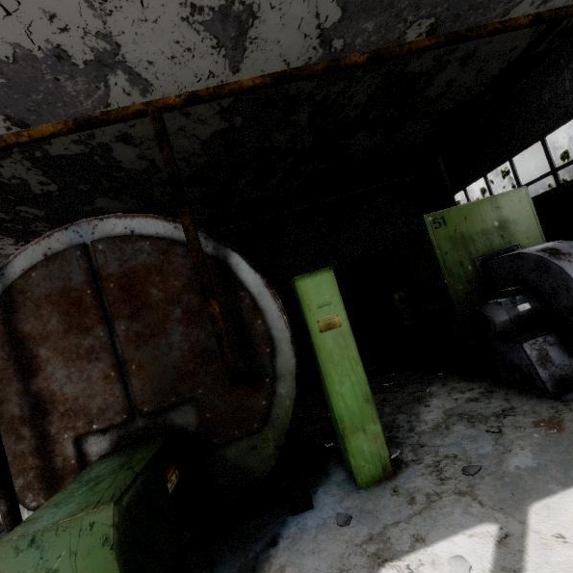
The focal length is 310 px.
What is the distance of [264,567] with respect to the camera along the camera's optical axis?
2691mm

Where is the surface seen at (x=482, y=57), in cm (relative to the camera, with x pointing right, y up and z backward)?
(512, 595, -809)

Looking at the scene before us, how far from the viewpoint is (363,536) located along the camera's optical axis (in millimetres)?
2685

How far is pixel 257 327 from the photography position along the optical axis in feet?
11.1

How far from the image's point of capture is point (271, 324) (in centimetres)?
344

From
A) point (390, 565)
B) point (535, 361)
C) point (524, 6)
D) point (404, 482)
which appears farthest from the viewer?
point (524, 6)

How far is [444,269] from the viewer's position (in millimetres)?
5236

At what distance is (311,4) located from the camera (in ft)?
17.4

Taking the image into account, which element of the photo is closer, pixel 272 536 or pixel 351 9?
pixel 272 536

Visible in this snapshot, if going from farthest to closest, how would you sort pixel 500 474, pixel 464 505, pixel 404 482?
pixel 404 482 → pixel 500 474 → pixel 464 505

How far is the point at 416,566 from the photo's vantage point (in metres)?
2.25

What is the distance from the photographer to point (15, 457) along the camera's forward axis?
3.10 m

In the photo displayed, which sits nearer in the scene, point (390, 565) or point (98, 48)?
point (390, 565)

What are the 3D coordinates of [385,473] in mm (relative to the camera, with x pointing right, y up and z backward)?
(1109, -2097, -3373)

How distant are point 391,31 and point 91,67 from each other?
5.70 meters

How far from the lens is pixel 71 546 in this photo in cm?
178

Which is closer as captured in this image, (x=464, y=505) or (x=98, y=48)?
(x=464, y=505)

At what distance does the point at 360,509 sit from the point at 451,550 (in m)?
0.92

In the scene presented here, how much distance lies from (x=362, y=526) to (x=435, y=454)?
131 cm

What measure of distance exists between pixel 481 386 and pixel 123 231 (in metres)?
5.66

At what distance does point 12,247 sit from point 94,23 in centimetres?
920

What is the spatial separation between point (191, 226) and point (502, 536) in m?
3.67

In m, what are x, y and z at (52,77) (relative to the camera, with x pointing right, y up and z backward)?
(-3.84, 3.41, -5.21)
